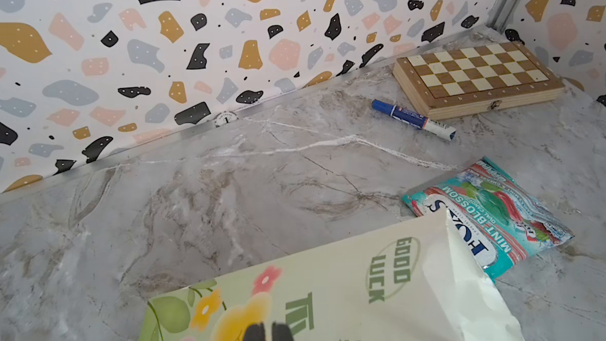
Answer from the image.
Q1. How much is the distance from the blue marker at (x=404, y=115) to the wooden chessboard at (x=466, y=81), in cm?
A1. 12.7 cm

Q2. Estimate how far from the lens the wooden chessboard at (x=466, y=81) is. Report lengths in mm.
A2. 567 mm

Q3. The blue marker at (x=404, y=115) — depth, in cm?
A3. 54.1 cm

